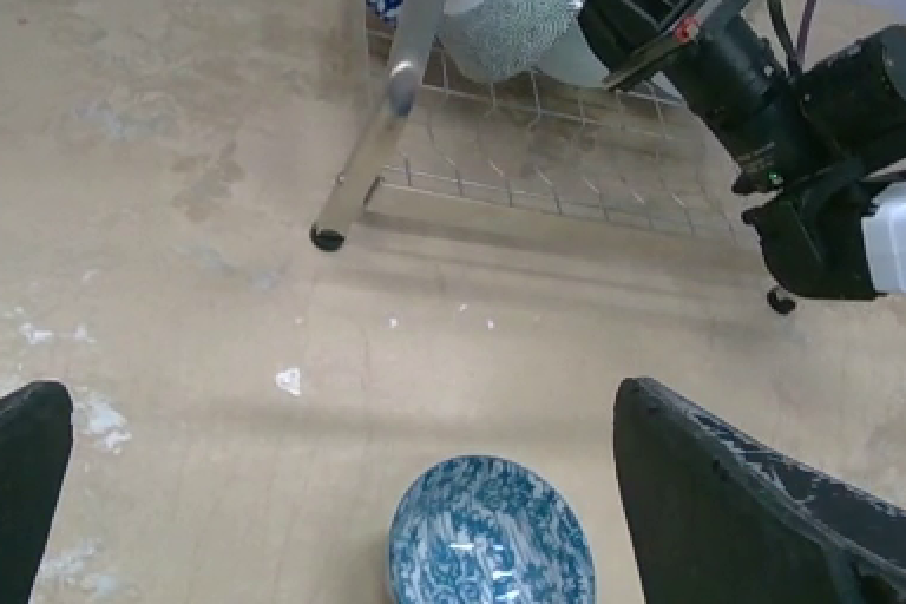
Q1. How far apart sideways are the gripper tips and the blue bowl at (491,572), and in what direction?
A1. Right: 6.6 centimetres

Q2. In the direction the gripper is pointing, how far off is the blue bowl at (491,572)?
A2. 13.1 centimetres

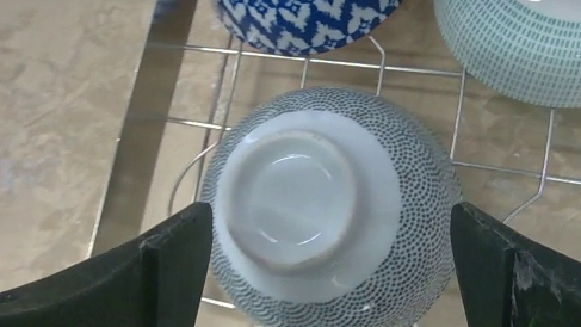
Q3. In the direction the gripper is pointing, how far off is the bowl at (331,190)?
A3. 1.0 centimetres

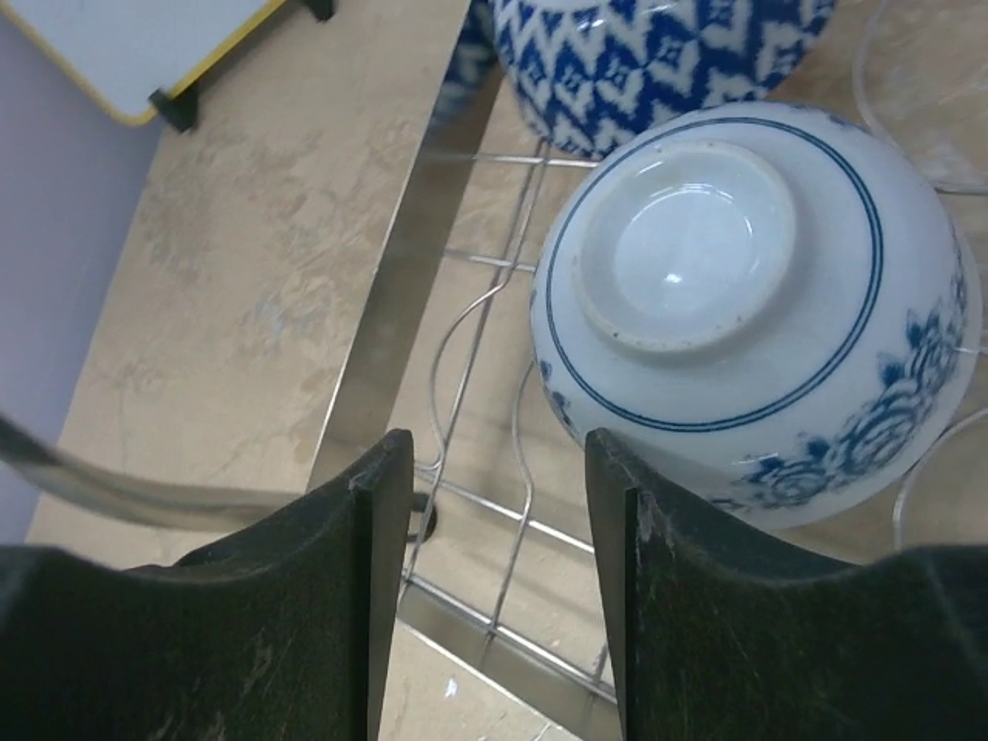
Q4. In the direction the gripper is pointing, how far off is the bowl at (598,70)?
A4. 9.8 centimetres

